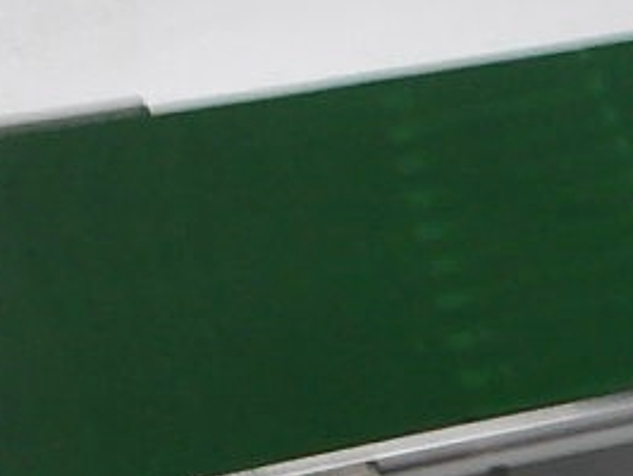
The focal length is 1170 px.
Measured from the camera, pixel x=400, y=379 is 35 cm away.
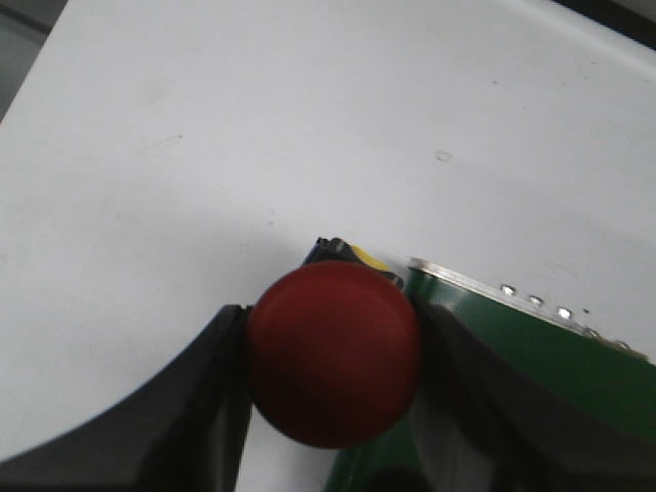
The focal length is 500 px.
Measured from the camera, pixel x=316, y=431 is 10 cm away.
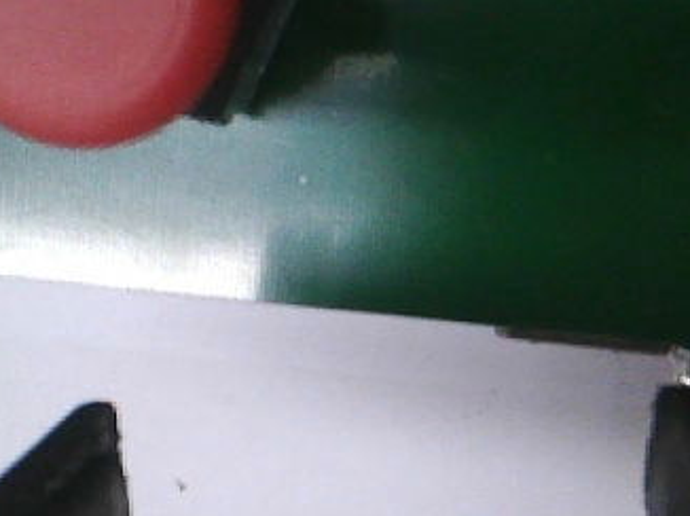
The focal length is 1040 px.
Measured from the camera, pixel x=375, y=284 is 20 cm away.
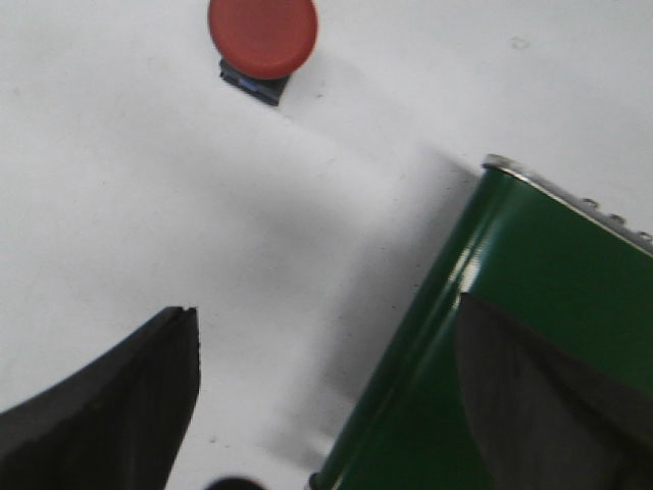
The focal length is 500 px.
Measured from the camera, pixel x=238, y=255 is 26 cm away.
